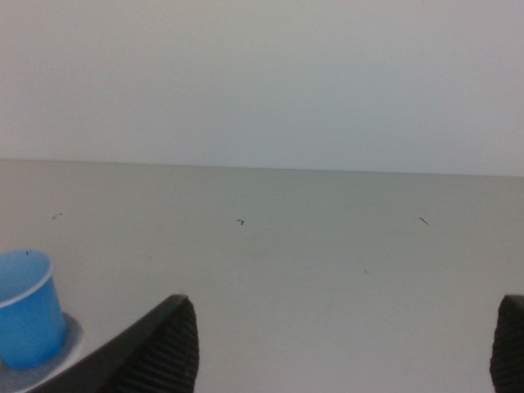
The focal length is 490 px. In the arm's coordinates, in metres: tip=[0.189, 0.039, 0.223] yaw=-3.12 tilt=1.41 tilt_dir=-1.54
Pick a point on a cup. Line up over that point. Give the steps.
Cup: at (16, 308)
Spot straight below the gripper: below the picture
Gap right in the picture ≈ -0.234 m
Gap up in the picture ≈ 0.184 m
Picture right, in the arm's axes = (cos(yaw), sin(yaw)) = (cos(-3.12), sin(-3.12)) = (-1.000, -0.022)
Picture up, in the arm's axes = (-sin(yaw), cos(yaw)) = (0.022, -1.000)
Move = gap right · picture right + gap up · picture up = -0.234 · (-1.000, -0.022) + 0.184 · (0.022, -1.000) = (0.238, -0.179) m
Target = tip + move = (0.189, 0.039) + (0.238, -0.179) = (0.427, -0.140) m
Distance to move = √(0.238² + (-0.179)²) = 0.298 m
Already lined up (within 0.02 m)? 0.298 ≥ 0.02, so no
